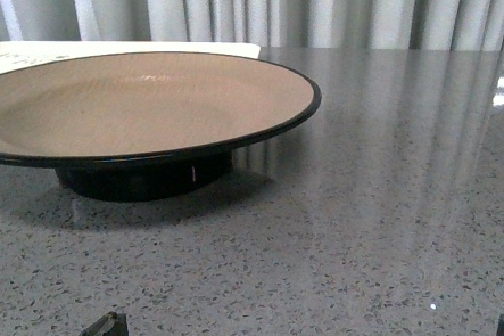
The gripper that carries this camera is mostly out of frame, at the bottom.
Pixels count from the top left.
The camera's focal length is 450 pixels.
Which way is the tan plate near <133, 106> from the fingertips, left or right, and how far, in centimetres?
left by 10.8 centimetres
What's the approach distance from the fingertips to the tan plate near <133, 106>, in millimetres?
261 millimetres
